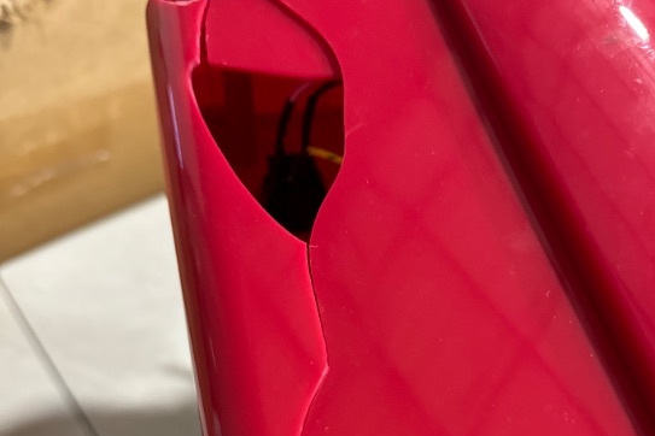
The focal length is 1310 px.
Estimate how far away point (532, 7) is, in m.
0.52
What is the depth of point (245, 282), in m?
0.48
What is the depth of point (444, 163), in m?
0.51
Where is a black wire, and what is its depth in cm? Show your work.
Location: (305, 117)
Opposite edges: (276, 153), (327, 81)
Size in pixels = √((327 - 276)² + (153 - 81)²) = 88 px
Real size ≈ 3.9 cm
Distance = focal length · real size / size in pixels = 1310 · 3.9 / 88 = 58.1 cm
